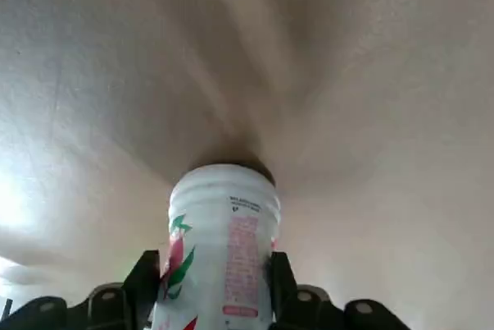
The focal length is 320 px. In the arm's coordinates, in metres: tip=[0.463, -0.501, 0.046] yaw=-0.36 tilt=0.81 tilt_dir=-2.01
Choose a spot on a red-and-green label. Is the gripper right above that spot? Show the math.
Red-and-green label: at (216, 247)
Spot straight below the gripper: (227, 175)
Offset right in the image ≈ 0.001 m
Offset up in the image ≈ 0.027 m, ignoring height (the point only appears below the landing spot because of the viewpoint)
Image right, in the arm's axes = (cos(yaw), sin(yaw)) = (cos(-0.36), sin(-0.36)) = (0.936, -0.352)
Image up, in the arm's axes = (-sin(yaw), cos(yaw)) = (0.352, 0.936)
Move = offset right · image right + offset up · image up = 0.001 · (0.936, -0.352) + 0.027 · (0.352, 0.936) = (0.010, 0.025) m
New position = tip + move = (0.463, -0.501) + (0.010, 0.025) = (0.473, -0.476) m
Distance to move = √(0.010² + 0.025²) = 0.027 m
Lined up (within 0.02 m)? 0.027 ≥ 0.02, so no
